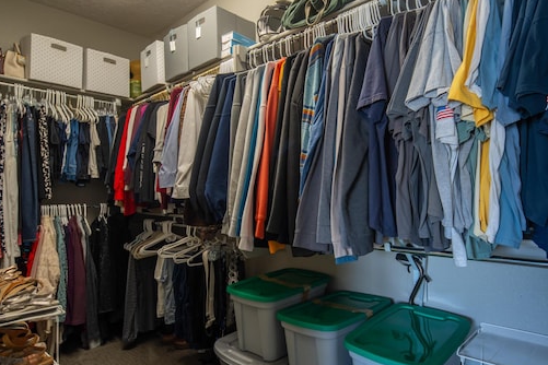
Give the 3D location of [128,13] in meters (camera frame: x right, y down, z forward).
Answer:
(-1.33, -1.56, 3.28)

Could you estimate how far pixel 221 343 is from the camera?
176 cm

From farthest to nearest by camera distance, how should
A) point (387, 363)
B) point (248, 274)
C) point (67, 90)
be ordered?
point (67, 90), point (248, 274), point (387, 363)

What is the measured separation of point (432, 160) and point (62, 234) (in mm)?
2773

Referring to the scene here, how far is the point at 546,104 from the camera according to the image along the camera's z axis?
0.76 m

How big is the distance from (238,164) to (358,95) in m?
0.59

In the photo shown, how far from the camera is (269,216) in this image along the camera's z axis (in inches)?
50.2

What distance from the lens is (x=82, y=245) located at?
2.82 m

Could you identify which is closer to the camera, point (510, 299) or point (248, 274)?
point (510, 299)

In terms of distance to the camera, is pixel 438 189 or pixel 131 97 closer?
pixel 438 189

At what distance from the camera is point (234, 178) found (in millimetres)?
1458

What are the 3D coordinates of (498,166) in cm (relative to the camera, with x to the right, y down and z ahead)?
(58, -4, 83)

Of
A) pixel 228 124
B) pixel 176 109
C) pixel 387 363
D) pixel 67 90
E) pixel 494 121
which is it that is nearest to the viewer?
pixel 494 121

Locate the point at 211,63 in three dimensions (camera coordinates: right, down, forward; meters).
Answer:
(-0.41, -0.79, 2.32)

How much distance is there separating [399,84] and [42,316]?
6.21ft

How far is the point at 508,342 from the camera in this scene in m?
1.21

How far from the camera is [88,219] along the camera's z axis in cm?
331

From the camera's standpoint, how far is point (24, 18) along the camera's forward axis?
3.10 m

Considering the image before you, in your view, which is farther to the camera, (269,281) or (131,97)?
(131,97)

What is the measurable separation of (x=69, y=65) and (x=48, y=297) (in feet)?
6.53

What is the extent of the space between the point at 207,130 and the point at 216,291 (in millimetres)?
1135

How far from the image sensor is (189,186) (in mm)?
1654

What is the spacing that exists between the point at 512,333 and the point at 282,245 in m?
0.97
